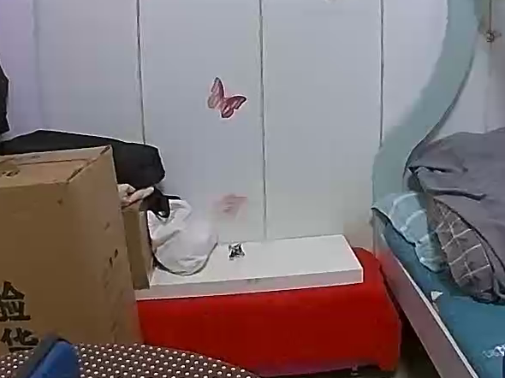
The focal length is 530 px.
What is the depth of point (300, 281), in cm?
156.4
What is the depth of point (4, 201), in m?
0.995
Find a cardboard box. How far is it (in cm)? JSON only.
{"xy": [133, 218], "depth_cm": 147.7}
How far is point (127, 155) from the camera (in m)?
1.550
